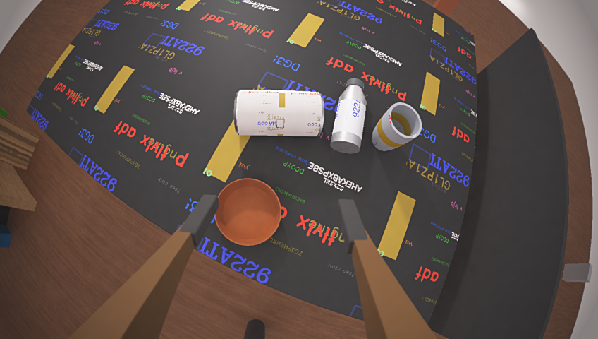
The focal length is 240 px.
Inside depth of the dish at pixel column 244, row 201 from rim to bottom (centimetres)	2.4
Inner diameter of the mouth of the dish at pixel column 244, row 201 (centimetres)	8.8
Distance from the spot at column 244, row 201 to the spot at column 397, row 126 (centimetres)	26.9
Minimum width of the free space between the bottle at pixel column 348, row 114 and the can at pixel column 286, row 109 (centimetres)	1.9
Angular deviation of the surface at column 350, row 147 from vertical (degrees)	0
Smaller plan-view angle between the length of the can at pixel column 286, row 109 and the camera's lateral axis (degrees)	1
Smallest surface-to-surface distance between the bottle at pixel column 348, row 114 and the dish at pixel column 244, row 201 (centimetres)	10.9
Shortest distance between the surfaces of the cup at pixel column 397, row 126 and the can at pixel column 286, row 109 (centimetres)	8.7
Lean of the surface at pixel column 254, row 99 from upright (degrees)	83
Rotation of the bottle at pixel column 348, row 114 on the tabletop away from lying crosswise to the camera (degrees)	77
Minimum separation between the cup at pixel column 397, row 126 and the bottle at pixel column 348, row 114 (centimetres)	2.0
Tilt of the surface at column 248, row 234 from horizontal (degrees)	0
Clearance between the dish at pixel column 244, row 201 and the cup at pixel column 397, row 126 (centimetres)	17.6
